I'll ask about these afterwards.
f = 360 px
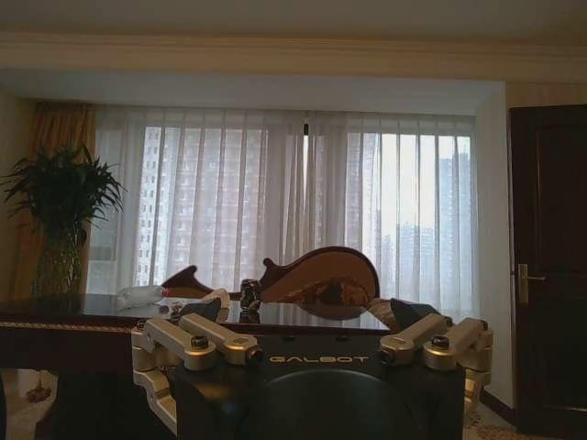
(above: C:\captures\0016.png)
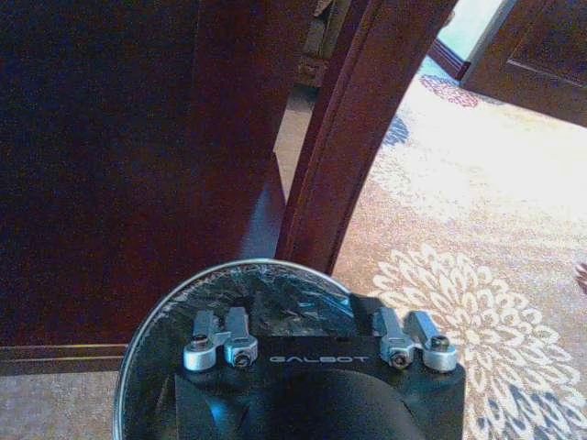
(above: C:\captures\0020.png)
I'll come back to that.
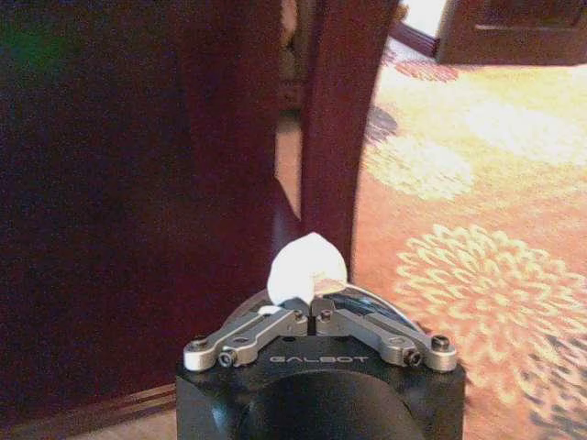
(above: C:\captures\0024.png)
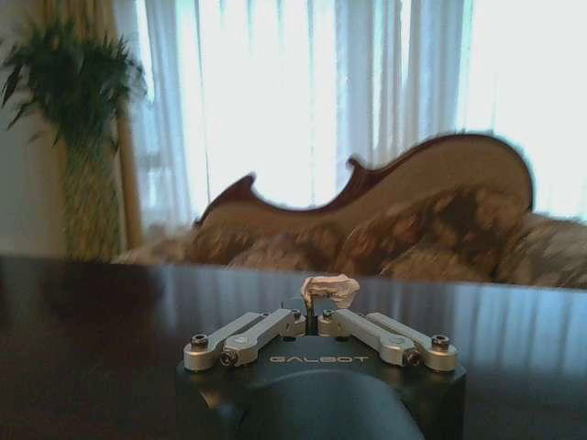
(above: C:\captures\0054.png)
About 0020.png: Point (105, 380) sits forty-seven centimetres from the camera.
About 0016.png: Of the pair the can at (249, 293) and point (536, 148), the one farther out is point (536, 148).
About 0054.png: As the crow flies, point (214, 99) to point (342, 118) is ninety-two centimetres.
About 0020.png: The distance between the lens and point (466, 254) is eighty-four centimetres.
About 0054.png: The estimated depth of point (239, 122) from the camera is two hundred fifty-two centimetres.
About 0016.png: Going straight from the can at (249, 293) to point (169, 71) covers two hundred three centimetres.
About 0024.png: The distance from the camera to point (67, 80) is fifty-nine centimetres.
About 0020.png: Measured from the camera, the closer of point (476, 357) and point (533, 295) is point (476, 357).
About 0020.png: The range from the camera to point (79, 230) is fifty-three centimetres.
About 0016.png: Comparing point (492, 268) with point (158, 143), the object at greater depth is point (158, 143).
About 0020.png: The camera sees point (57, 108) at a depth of sixty-one centimetres.
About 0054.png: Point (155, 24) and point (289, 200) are one hundred fifty-nine centimetres apart.
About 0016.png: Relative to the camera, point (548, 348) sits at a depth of two hundred thirteen centimetres.
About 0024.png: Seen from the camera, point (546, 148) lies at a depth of one hundred nineteen centimetres.
